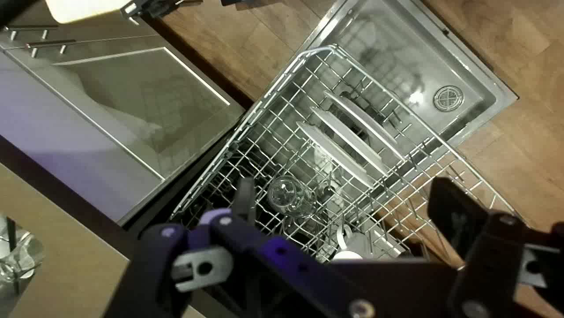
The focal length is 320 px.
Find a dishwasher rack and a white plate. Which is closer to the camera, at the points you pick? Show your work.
Dishwasher rack: pixel (269, 150), depth: about 78.1 cm
White plate: pixel (335, 153), depth: about 55.4 cm
Compare the depths: 55.4 < 78.1
Answer: white plate
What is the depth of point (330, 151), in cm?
54.5
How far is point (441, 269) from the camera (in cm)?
9.4
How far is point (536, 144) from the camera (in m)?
1.19
